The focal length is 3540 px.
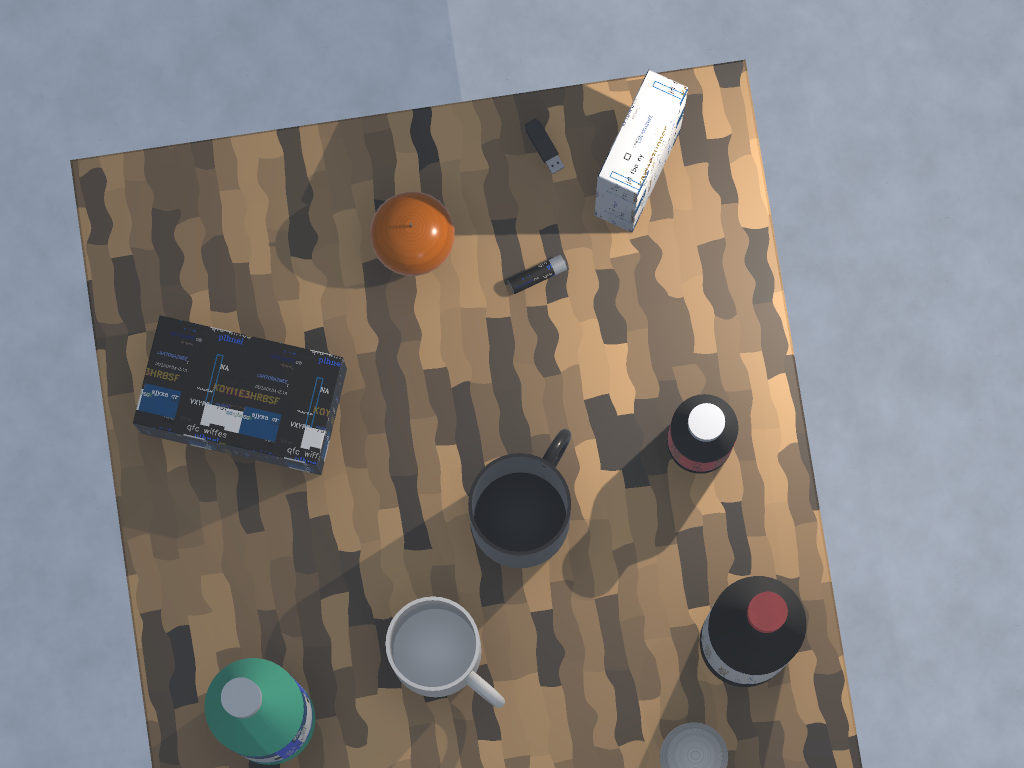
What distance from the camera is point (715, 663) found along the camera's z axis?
2888mm

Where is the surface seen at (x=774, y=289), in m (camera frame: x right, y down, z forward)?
(0.224, -0.081, 3.023)

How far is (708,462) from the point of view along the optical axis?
2.928 m

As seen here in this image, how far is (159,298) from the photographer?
9.926 ft

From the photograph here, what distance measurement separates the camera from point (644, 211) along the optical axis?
303.4 centimetres

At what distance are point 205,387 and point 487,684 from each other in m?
0.341

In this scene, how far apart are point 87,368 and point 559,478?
119.3 centimetres

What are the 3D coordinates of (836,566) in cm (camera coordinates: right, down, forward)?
(36.0, 20.2, 392.8)

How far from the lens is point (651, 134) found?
2876mm

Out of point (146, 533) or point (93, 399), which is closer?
point (146, 533)

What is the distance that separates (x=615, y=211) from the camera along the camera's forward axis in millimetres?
2976

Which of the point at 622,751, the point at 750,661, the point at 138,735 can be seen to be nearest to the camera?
the point at 750,661

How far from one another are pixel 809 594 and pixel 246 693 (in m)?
0.550

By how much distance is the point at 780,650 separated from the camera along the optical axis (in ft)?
9.079

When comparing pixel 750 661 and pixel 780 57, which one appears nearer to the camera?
pixel 750 661

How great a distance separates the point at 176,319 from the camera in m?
2.956

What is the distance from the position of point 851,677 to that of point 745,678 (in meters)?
1.060
